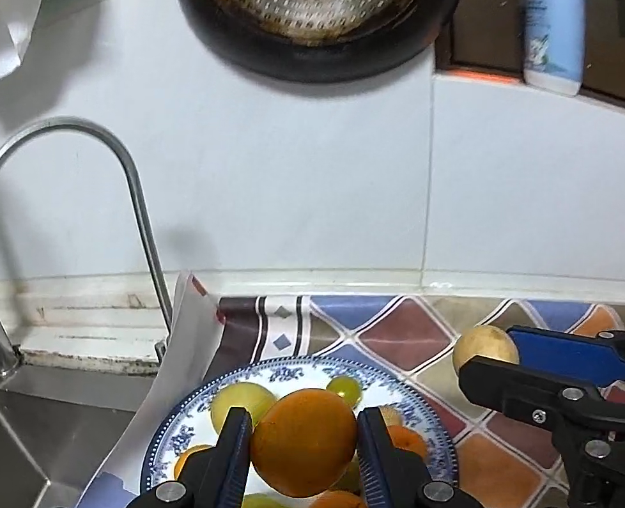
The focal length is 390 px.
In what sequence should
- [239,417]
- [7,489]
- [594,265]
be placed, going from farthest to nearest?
[594,265], [7,489], [239,417]

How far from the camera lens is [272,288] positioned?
37.8 cm

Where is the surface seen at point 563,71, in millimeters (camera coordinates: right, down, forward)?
(226, -178, 279)

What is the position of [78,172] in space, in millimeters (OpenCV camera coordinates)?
(-240, -94, 353)

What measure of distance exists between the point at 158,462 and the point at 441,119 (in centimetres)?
34.7

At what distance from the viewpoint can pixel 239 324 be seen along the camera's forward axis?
1.235ft

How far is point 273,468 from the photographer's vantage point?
0.098 metres

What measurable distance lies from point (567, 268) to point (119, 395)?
1.556 ft

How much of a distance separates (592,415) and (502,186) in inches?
11.40

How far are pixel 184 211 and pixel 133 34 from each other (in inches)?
7.16

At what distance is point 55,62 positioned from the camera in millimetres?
299

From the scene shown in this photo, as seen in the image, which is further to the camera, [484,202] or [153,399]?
[484,202]

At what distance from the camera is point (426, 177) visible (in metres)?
0.332

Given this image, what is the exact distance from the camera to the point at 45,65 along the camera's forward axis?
300mm

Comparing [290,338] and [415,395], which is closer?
[415,395]

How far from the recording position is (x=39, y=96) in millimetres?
315

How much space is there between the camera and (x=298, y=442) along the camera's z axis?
9.9 centimetres

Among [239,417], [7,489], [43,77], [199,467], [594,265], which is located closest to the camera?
[199,467]

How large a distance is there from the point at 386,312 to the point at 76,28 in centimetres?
41.1

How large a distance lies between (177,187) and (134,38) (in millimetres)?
153

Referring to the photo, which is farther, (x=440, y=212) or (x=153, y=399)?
(x=440, y=212)

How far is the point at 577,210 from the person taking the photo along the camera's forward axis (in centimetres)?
32.5

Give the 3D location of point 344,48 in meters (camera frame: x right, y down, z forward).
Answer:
(0.024, -0.154, 0.264)
